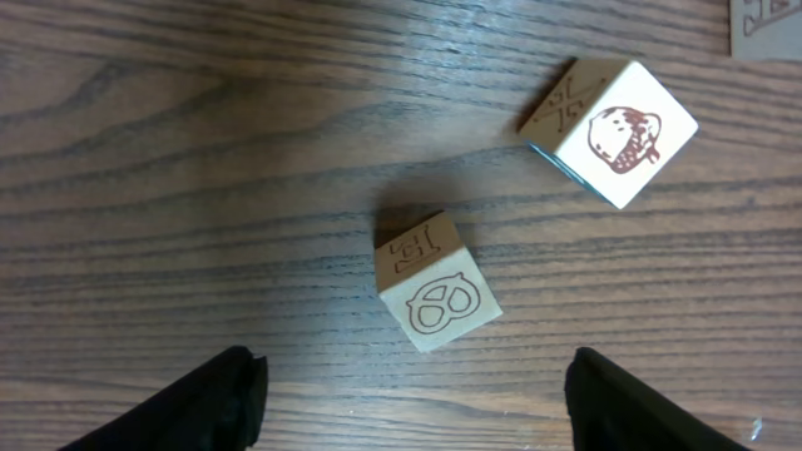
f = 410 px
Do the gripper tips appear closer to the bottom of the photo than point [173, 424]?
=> No.
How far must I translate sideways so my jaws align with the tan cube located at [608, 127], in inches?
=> My estimate is 2 inches to the right.
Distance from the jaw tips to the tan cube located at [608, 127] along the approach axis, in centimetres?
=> That'd be 4 centimetres.
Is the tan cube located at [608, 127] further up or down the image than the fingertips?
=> The tan cube located at [608, 127] is further up in the image.
